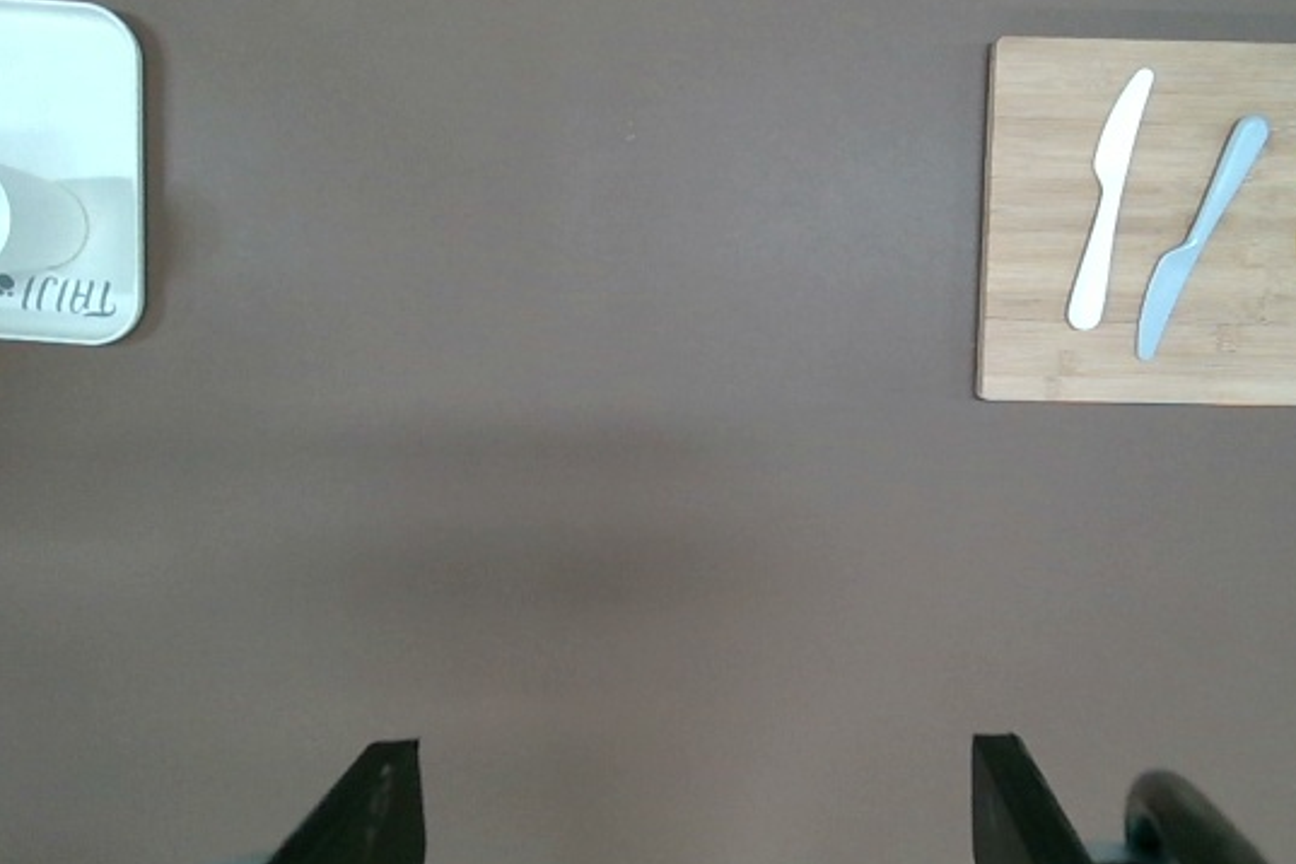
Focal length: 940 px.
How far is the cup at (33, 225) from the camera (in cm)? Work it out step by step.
Real size ~ 5.7 cm
Edge pixels: (33, 177), (33, 269)
Apparent size = 269 - 177 = 92 px
Depth = focal length * real size / apparent size = 940 * 5.7 / 92 = 58.2 cm
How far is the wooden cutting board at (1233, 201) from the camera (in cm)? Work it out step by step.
Real size ~ 23.8 cm
Edge pixels: (1229, 400), (1238, 43)
Apparent size = sqrt((1238 - 1229)**2 + (400 - 43)**2) = 357 px
Depth = focal length * real size / apparent size = 940 * 23.8 / 357 = 62.7 cm
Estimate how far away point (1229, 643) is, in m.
0.671
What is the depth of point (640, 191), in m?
0.625
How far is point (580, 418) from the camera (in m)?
0.643
